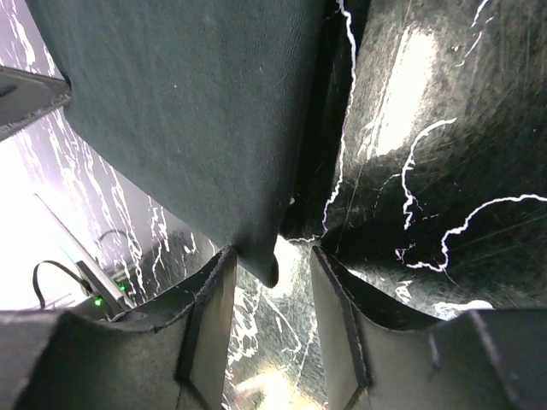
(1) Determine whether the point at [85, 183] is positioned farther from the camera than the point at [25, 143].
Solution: Nope.
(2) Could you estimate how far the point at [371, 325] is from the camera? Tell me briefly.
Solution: Looks like 63 millimeters.
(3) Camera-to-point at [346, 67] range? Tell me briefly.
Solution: 107 millimeters or so.
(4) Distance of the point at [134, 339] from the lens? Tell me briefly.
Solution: Its depth is about 45 millimeters.
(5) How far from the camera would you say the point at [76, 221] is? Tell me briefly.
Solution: 467 millimeters or so.
